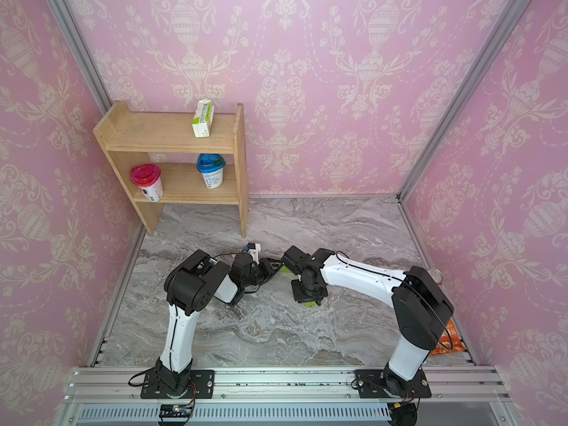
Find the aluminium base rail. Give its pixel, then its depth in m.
(279, 396), 0.743 m
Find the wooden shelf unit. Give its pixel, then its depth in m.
(157, 158), 1.106 m
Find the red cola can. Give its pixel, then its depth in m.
(437, 276), 0.845 m
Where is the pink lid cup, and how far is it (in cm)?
(147, 176), 84.2 cm
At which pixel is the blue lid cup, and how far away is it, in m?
(211, 165), 0.889 m
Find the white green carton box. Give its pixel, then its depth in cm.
(201, 121), 76.5 cm
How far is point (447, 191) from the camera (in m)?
0.981
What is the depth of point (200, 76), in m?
0.854
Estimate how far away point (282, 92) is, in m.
0.891
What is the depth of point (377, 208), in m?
1.188
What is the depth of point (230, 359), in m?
0.801
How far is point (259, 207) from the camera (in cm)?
119.2
